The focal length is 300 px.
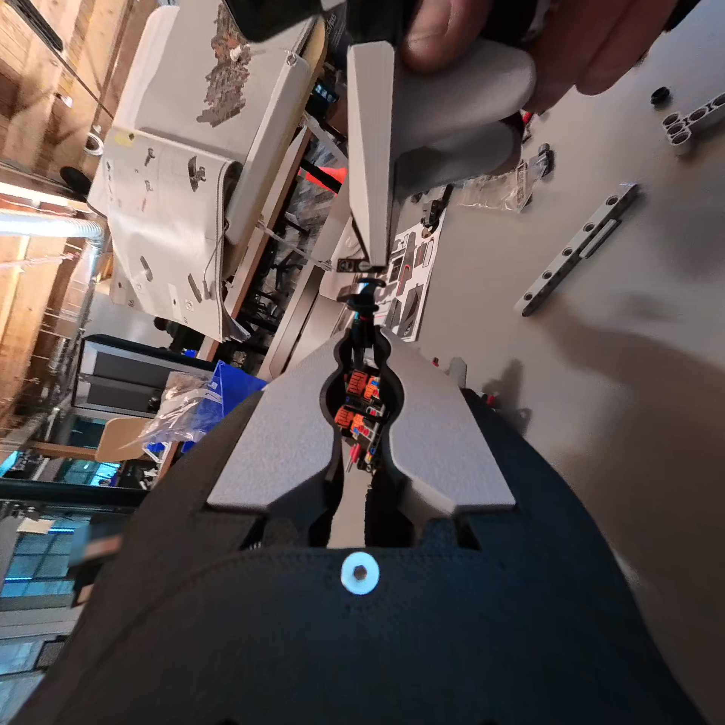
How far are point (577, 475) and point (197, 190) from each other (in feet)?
1.419

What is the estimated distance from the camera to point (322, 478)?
69mm

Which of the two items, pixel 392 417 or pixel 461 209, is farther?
pixel 461 209

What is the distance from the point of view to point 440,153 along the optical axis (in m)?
0.125

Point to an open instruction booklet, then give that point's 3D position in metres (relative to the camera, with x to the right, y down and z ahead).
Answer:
(164, 219), at (-0.243, -0.175, 0.373)

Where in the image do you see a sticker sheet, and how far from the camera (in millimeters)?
[412,282], 321 millimeters

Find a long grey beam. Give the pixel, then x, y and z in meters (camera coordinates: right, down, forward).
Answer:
[576,251], at (0.127, -0.066, 0.181)

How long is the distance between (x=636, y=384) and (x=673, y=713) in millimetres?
141

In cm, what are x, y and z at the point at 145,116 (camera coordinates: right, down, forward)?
(-27.9, -31.7, 39.2)

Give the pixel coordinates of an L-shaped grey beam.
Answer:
(694, 121)

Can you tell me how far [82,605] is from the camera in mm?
4743

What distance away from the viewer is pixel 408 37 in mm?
94

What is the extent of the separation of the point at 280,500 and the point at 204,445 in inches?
1.07

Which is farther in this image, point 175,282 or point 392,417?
point 175,282

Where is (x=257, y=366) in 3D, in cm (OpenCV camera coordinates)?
(-136.7, 5.2, 395.4)

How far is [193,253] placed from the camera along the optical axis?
374 mm

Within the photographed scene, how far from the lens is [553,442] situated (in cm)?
16.4

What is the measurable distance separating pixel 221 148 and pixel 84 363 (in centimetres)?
57.9

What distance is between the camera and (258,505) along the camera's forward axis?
0.206 ft

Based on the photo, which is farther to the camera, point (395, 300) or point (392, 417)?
point (395, 300)

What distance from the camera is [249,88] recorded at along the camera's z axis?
356 millimetres
